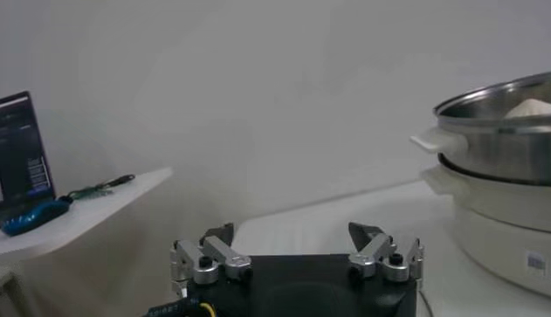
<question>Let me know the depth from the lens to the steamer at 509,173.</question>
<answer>Close to 30.9 centimetres.</answer>
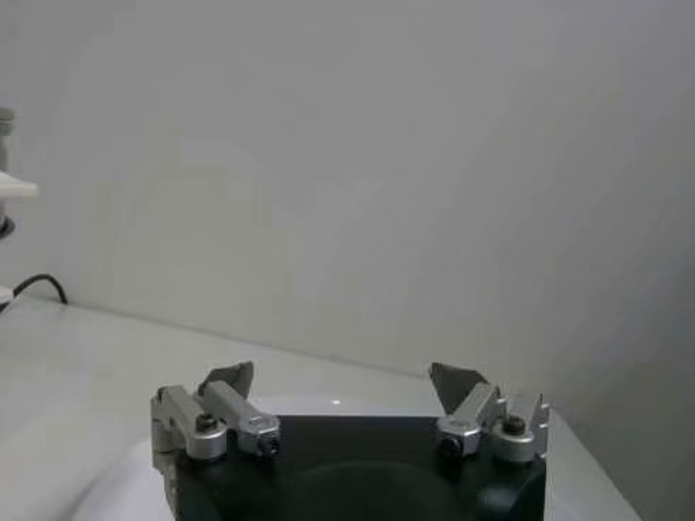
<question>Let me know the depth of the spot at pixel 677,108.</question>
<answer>Close to 49.2 centimetres.</answer>
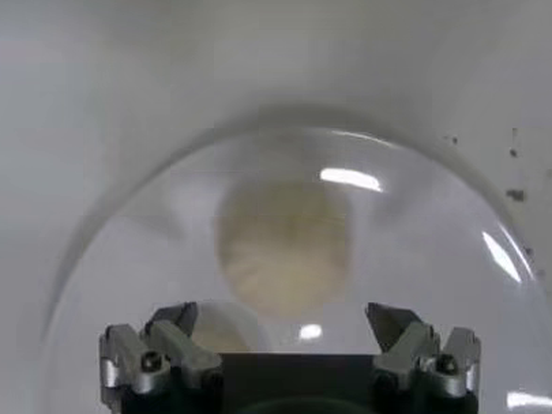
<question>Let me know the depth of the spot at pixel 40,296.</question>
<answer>Close to 25.5 centimetres.</answer>
